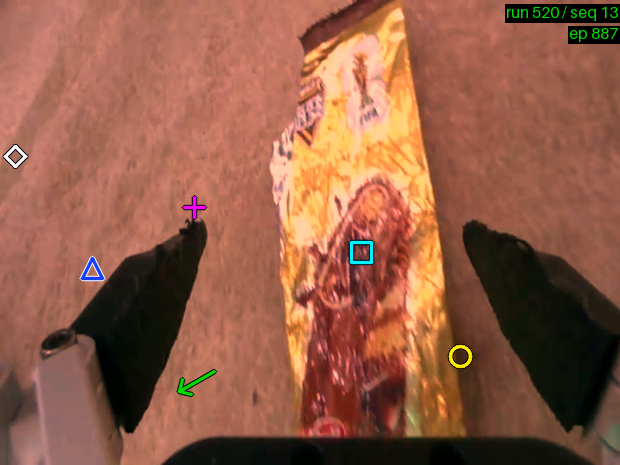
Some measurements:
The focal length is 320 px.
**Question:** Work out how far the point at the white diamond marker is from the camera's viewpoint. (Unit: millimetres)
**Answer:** Roughly 289 mm from the viewpoint.

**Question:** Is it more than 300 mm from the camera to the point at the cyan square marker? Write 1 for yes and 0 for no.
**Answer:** 0

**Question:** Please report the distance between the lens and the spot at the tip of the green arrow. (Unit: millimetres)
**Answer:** I'd estimate 180 mm.

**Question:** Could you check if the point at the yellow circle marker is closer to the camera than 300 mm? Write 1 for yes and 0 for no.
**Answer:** 1

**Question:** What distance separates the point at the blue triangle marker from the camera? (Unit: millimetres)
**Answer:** Depth: 225 mm.

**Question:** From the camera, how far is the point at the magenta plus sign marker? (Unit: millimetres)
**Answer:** The depth is 194 mm.

